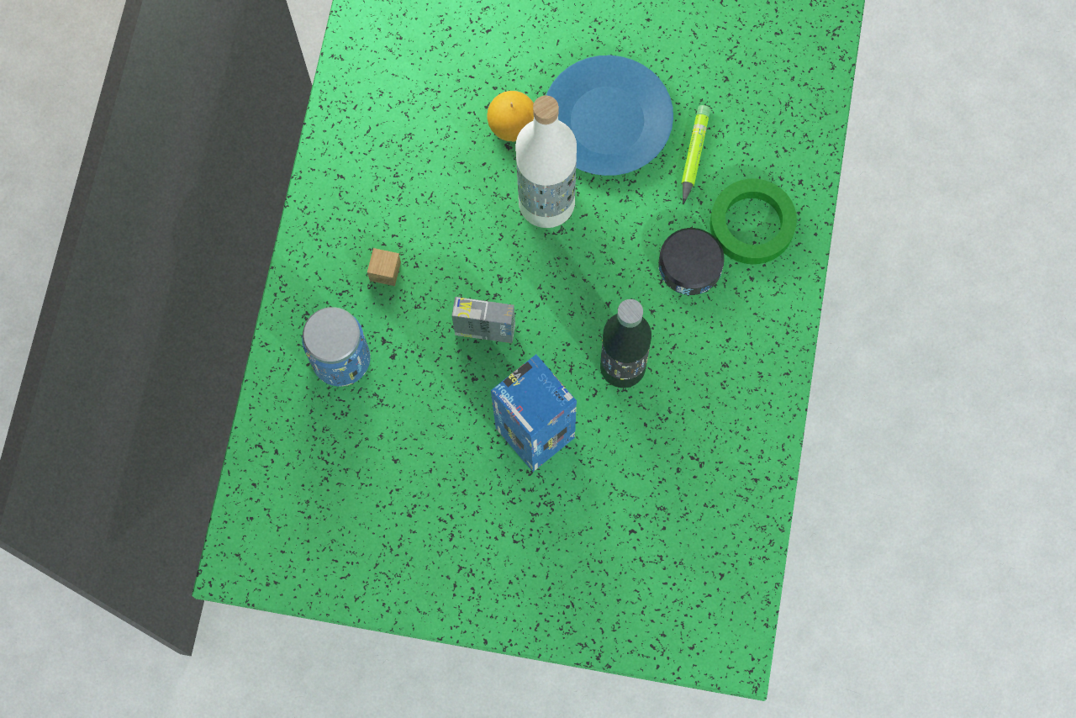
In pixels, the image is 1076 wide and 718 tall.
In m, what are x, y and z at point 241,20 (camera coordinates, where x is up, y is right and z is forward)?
(0.502, -0.440, 2.591)

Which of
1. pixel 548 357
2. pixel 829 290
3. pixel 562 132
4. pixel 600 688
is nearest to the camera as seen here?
pixel 562 132

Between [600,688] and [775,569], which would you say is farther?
[600,688]

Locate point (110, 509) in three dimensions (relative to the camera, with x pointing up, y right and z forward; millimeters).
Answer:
(-202, -574, 2345)

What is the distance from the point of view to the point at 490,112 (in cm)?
233.6

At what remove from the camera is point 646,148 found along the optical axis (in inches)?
92.80

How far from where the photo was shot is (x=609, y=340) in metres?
2.14

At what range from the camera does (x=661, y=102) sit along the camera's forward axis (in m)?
2.37

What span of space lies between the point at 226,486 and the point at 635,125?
0.73 metres

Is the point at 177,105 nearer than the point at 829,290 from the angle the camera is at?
Yes

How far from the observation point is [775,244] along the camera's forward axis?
2.31 metres

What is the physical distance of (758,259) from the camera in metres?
2.31

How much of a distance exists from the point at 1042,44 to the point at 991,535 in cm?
94.6

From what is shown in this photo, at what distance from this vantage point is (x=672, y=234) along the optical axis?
7.550 feet

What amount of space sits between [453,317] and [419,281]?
12.1 centimetres

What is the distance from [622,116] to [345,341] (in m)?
0.51

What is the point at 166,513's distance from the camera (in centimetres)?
264.3
